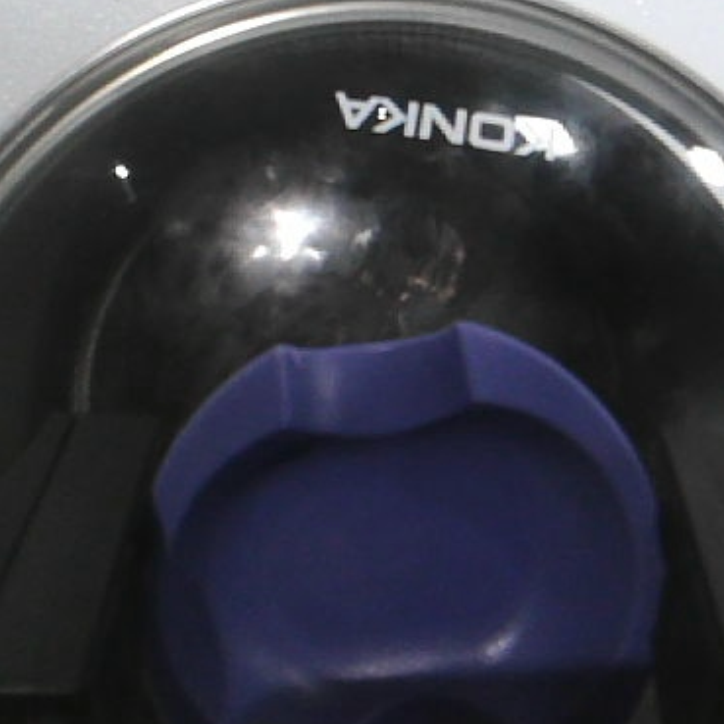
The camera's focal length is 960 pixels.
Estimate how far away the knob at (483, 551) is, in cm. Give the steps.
Real size ≈ 5.0 cm
Edges: (157, 551), (662, 551)
Apparent size = 662 − 157 = 505 px
Depth = focal length × real size / apparent size = 960 × 5.0 / 505 = 9.5 cm
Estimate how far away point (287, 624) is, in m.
0.10
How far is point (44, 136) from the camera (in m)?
0.17
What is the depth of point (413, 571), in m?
0.10
